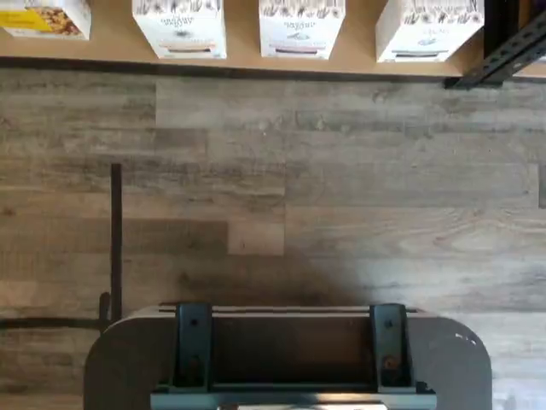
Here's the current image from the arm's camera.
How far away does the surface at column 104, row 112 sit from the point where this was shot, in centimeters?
97.0 cm.
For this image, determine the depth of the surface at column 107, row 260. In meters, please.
0.960 m.
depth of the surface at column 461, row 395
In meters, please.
0.652 m.
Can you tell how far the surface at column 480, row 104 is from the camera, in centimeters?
99.2 cm.
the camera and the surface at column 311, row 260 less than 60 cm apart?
No.
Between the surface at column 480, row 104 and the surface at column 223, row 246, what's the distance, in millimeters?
560 mm.
